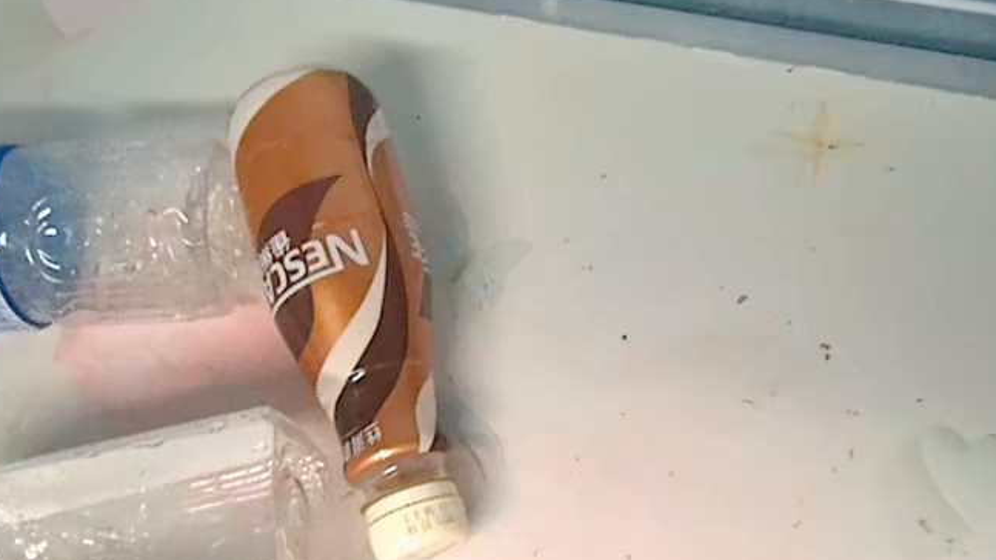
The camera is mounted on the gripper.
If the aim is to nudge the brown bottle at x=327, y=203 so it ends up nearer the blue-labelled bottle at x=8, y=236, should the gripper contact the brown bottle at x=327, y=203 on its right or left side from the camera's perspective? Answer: right
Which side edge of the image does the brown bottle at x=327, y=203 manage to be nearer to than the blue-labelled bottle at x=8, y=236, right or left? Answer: right
